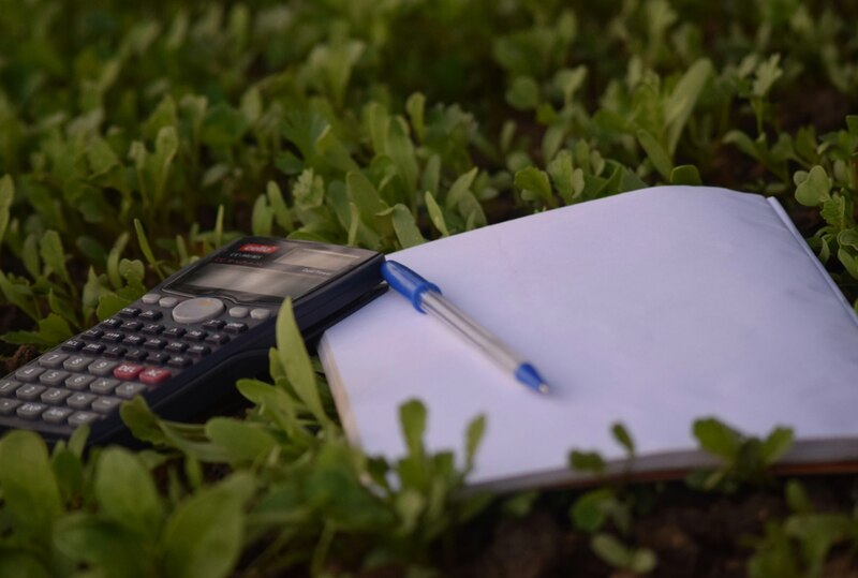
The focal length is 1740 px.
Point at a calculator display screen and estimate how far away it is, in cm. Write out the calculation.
Location: (266, 270)
Opposite edges: (167, 287), (363, 257)
Apparent size = sqrt((363 - 167)^2 + (287 - 257)^2) = 198 px
True size ≈ 10.4 cm
Distance = focal length * true size / apparent size = 1740 * 10.4 / 198 = 91.4 cm
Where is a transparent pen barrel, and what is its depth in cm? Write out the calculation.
Location: (471, 330)
Opposite edges: (423, 295), (518, 366)
Apparent size = sqrt((518 - 423)^2 + (366 - 295)^2) = 119 px
True size ≈ 5.7 cm
Distance = focal length * true size / apparent size = 1740 * 5.7 / 119 = 83.3 cm
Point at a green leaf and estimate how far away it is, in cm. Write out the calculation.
Location: (297, 361)
Opposite edges: (280, 307), (322, 424)
Apparent size = sqrt((322 - 280)^2 + (424 - 307)^2) = 124 px
True size ≈ 5.8 cm
Distance = focal length * true size / apparent size = 1740 * 5.8 / 124 = 81.4 cm
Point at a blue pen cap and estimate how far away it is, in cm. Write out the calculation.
Location: (408, 282)
Opposite edges: (382, 263), (439, 293)
Apparent size = sqrt((439 - 382)^2 + (293 - 263)^2) = 64 px
True size ≈ 3.2 cm
Distance = focal length * true size / apparent size = 1740 * 3.2 / 64 = 87.0 cm
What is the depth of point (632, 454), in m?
0.745
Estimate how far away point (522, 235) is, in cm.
92.2
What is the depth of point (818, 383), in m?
0.783
